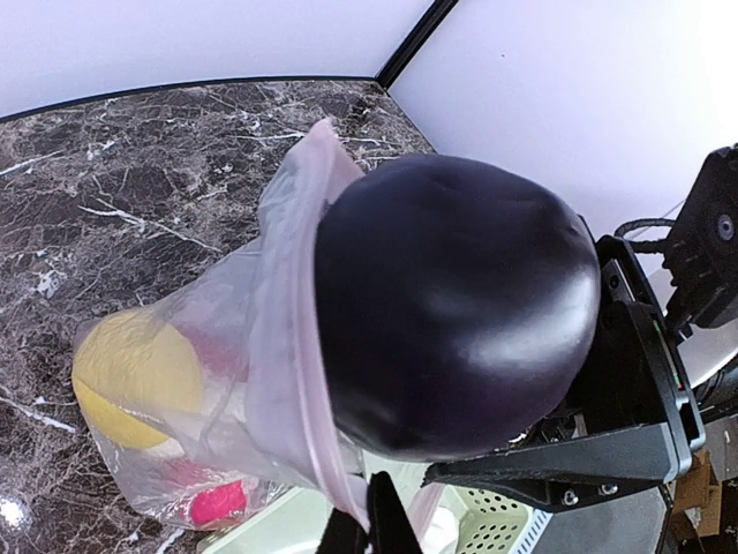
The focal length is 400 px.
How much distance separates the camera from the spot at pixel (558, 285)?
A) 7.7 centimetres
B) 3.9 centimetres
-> A
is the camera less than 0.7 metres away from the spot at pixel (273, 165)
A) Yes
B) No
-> A
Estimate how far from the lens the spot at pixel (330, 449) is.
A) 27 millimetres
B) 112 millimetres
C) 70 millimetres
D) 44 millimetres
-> C
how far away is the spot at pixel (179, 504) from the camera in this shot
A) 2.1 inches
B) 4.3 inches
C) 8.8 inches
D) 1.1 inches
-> C
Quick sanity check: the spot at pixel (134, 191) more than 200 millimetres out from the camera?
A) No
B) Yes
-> B
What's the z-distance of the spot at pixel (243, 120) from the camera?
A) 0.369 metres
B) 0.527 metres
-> B
